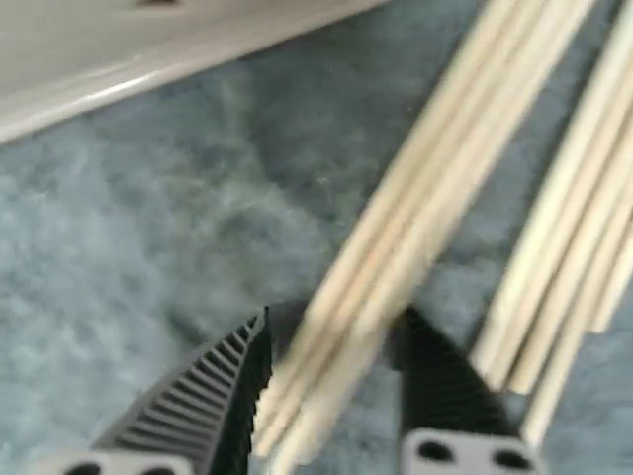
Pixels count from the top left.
- nearer the camera? the spot at [85, 317] or the spot at [493, 421]
= spot at [493, 421]
